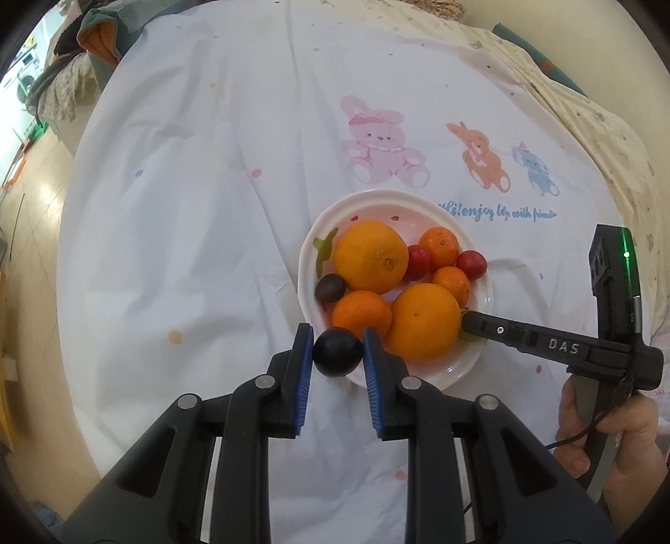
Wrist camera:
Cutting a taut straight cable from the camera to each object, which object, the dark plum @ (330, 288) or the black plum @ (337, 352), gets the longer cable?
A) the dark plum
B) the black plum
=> A
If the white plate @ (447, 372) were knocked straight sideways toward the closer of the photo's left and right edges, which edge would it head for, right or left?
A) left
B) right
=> B
